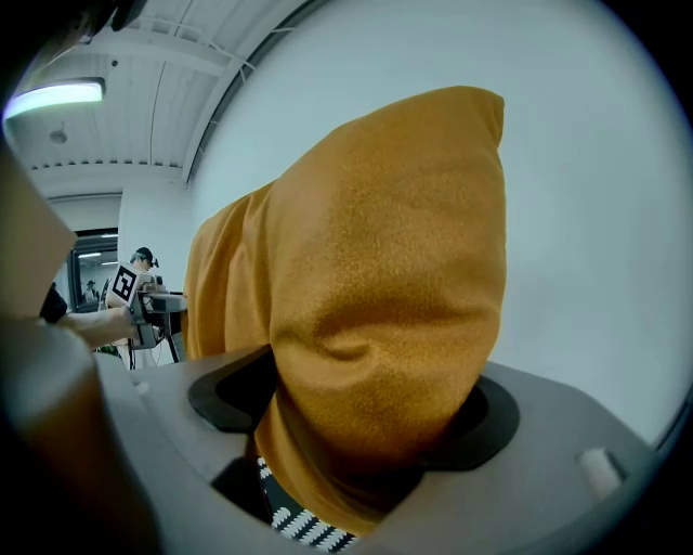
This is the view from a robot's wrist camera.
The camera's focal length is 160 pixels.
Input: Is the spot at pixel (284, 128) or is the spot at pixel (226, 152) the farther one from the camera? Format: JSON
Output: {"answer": "spot at pixel (226, 152)"}
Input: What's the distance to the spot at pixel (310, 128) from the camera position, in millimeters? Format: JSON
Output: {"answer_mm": 305}
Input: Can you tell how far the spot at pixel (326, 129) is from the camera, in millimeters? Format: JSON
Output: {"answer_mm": 287}
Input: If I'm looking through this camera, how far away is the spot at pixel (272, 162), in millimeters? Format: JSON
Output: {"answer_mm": 392}
